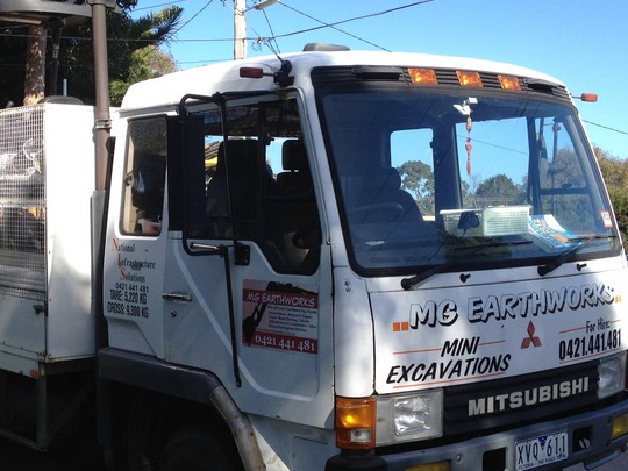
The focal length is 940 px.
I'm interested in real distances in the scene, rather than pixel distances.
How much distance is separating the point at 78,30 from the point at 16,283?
1254cm

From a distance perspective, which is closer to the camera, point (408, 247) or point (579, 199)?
point (408, 247)

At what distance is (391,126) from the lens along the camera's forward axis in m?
4.41

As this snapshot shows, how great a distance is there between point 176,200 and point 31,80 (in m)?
11.8

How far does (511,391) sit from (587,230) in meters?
1.10

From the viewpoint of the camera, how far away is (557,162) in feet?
16.9

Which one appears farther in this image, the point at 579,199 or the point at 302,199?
the point at 579,199

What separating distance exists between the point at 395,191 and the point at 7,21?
4592mm

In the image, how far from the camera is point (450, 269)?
4.26 m

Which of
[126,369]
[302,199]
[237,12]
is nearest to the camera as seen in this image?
[302,199]

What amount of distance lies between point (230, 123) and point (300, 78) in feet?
1.45

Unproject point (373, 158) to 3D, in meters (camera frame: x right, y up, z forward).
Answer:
(0.27, 0.34, 4.30)

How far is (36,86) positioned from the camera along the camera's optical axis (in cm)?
1544

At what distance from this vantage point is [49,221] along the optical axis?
528 centimetres

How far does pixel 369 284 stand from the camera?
399 centimetres

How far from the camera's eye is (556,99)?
525 centimetres

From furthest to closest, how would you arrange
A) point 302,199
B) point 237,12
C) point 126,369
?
point 237,12 > point 126,369 > point 302,199

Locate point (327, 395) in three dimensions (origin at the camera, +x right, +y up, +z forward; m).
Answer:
(0.06, -0.68, 3.98)

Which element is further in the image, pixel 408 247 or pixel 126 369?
pixel 126 369

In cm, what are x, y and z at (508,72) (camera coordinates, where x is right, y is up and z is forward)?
(100, 84, 502)

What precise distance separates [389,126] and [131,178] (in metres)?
1.57

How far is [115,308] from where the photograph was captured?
17.2 ft

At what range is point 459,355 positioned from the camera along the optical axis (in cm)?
425
